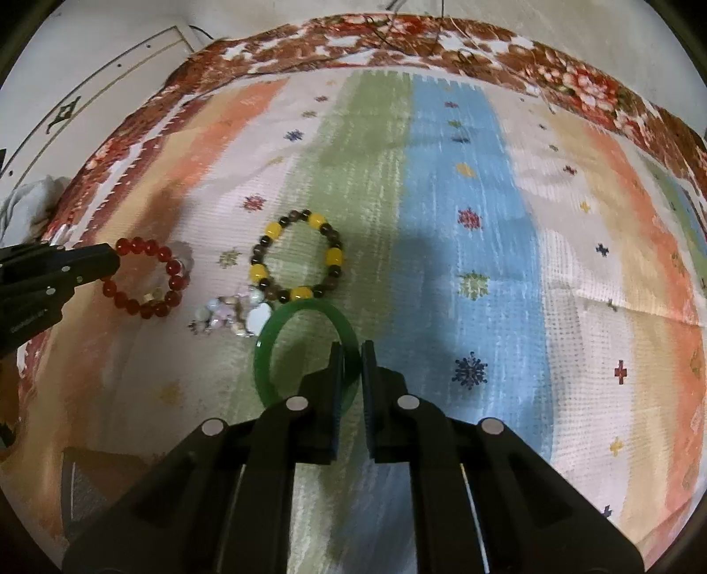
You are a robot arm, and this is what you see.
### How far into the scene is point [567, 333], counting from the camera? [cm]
14.7

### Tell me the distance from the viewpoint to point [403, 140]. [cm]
26.0

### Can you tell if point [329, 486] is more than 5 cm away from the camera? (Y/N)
Y

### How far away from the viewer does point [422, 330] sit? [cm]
16.4

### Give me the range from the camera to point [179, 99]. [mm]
446

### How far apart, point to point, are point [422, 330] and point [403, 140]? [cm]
20.9

